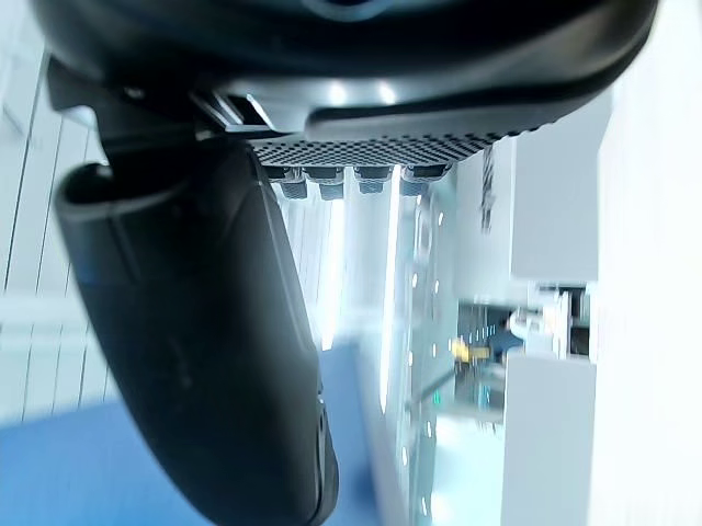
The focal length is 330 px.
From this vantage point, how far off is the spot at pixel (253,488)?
6.2 cm
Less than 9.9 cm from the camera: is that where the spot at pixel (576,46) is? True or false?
true
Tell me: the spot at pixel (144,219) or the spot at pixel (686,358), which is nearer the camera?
the spot at pixel (144,219)
